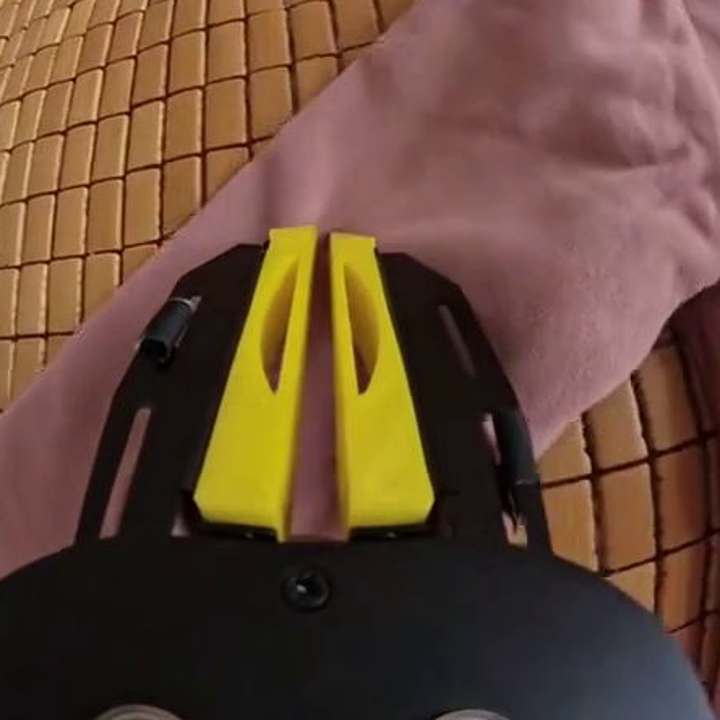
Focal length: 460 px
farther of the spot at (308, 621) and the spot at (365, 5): spot at (365, 5)
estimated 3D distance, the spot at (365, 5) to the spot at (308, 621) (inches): 10.2
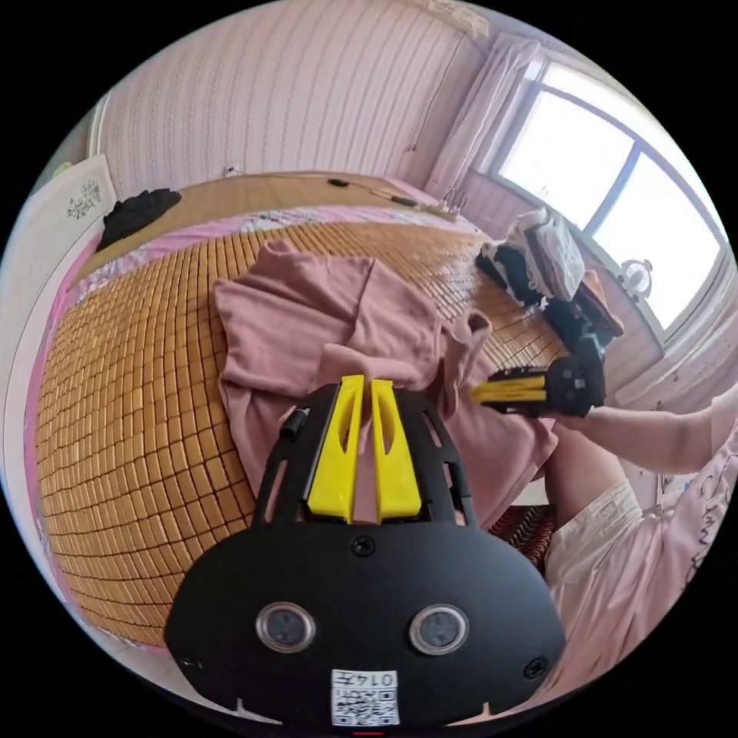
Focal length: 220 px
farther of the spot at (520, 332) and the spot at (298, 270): spot at (520, 332)
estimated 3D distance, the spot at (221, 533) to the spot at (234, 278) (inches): 18.1
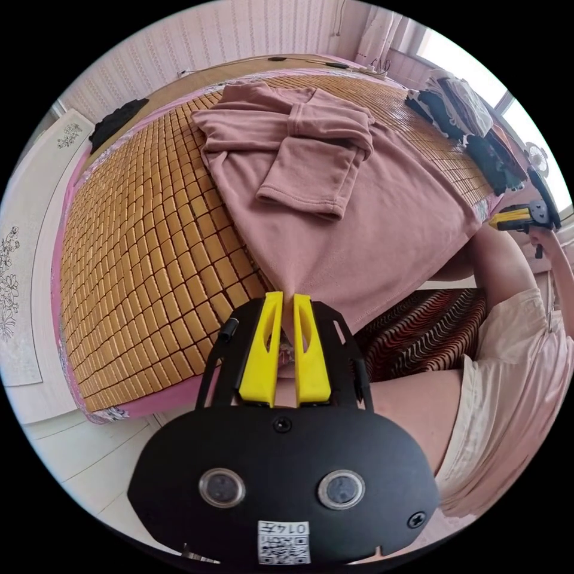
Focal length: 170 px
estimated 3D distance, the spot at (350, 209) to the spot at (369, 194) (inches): 2.3
